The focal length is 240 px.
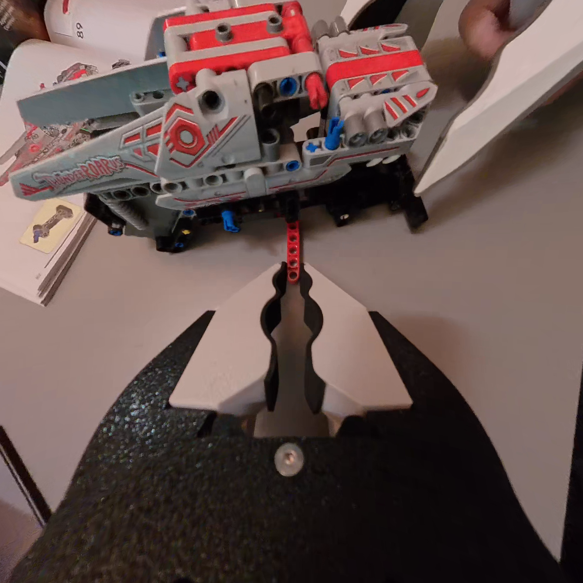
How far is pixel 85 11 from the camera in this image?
0.197 meters

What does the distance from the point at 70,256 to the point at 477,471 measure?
0.230 metres

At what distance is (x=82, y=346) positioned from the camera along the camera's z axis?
0.154m

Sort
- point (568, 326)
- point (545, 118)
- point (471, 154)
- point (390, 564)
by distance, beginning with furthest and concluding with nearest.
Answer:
1. point (545, 118)
2. point (568, 326)
3. point (471, 154)
4. point (390, 564)

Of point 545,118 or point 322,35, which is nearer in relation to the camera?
point 322,35

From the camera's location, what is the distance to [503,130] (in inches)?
3.61

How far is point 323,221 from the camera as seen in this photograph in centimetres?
16.0

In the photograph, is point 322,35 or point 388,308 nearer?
point 322,35

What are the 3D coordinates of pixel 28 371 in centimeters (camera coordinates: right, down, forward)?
(-16.4, 5.0, 15.3)

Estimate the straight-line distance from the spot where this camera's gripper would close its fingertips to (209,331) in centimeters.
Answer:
7.7

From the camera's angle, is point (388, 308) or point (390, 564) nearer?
point (390, 564)

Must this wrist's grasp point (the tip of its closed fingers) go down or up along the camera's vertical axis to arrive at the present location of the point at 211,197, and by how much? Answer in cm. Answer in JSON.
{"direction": "up", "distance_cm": 2.8}

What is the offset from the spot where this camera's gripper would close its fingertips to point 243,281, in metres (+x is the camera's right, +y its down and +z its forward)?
(-0.031, 0.008, 0.003)

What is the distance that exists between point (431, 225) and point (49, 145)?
282 mm

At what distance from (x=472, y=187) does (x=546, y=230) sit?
49mm

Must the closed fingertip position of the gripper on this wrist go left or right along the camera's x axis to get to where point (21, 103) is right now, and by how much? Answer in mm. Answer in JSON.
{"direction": "left", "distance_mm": 104}

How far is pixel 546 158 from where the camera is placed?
0.156 metres

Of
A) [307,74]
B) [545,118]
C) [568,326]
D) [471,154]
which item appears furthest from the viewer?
[545,118]

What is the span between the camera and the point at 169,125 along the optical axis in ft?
0.256

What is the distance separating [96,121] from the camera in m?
0.105

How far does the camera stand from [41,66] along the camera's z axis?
190 millimetres

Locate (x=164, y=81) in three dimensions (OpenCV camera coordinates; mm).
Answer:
(-48, -79, 92)

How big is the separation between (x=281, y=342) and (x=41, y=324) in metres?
0.158

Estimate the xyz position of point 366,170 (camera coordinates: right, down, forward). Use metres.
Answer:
(0.040, -0.065, 0.130)

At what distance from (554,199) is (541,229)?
0.023 m

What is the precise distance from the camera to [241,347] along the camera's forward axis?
8.1 centimetres

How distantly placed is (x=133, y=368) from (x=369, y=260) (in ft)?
0.520
